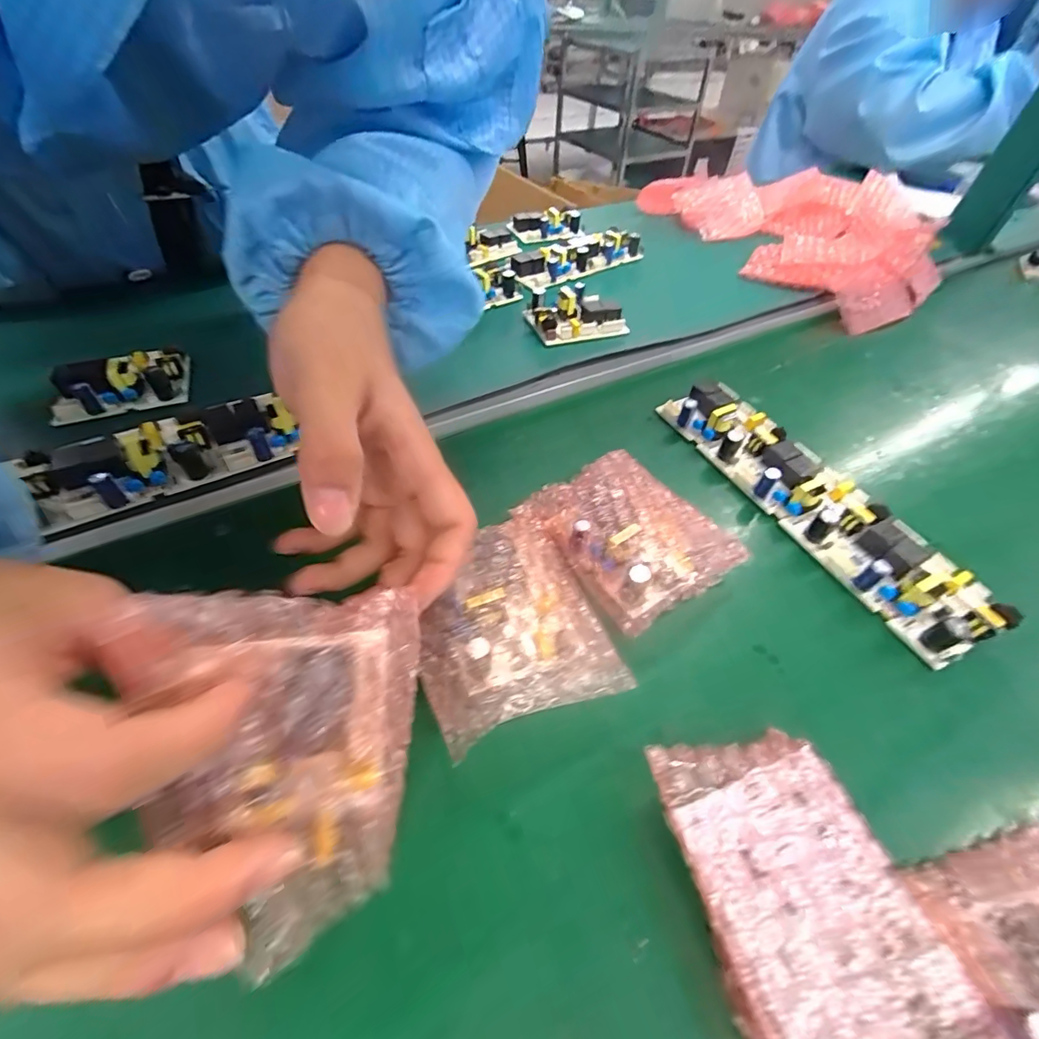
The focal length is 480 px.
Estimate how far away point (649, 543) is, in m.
0.265
